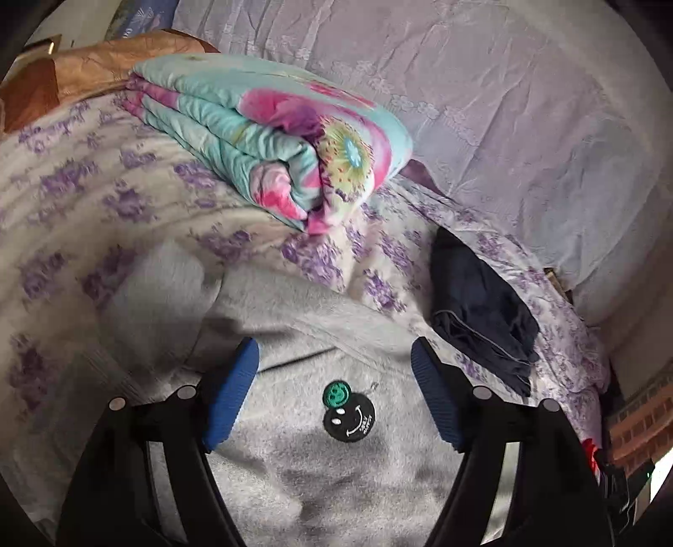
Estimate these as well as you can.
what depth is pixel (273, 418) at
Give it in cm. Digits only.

13.5

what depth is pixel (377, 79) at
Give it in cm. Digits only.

47.2

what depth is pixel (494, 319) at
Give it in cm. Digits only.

34.3

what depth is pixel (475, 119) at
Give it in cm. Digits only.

45.3

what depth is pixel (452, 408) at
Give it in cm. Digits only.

6.8

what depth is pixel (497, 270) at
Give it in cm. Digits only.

47.4

